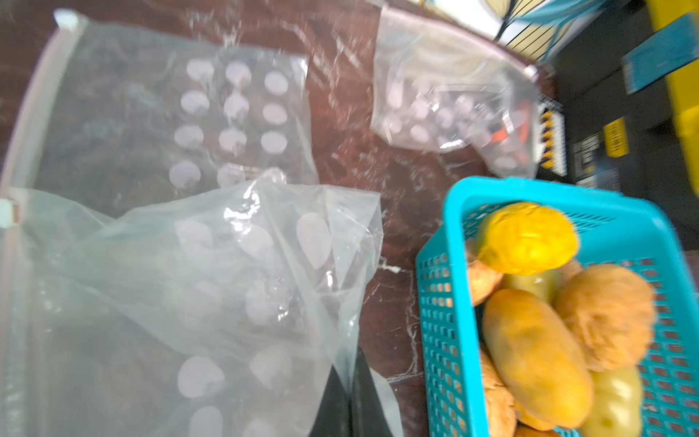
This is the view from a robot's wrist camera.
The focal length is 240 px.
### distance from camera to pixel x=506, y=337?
It's 186 millimeters away.

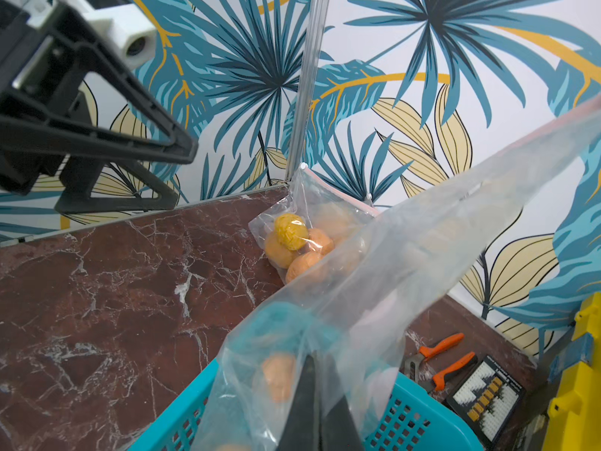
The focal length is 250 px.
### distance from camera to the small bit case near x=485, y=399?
It's 360 millimeters away.

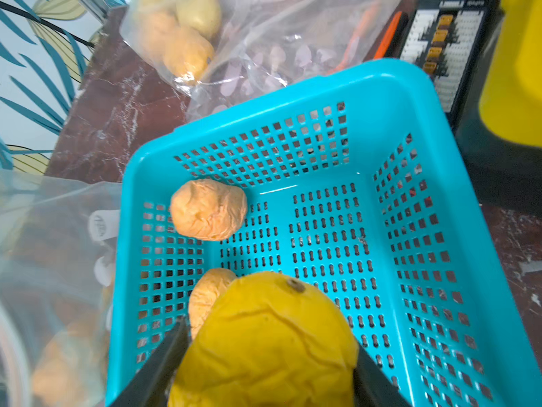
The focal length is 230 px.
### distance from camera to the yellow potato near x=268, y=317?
It's 72 millimeters away.

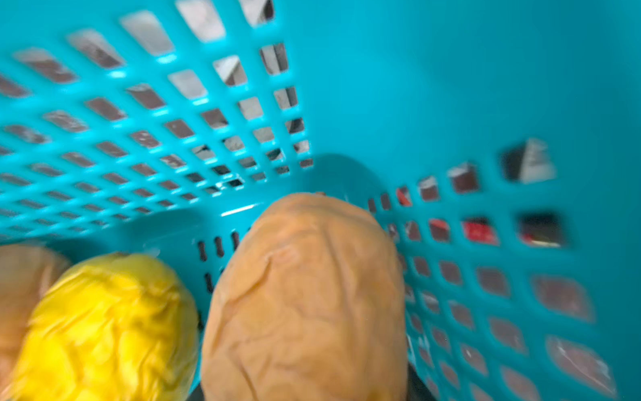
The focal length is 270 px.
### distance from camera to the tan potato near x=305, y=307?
It's 67 millimeters away.

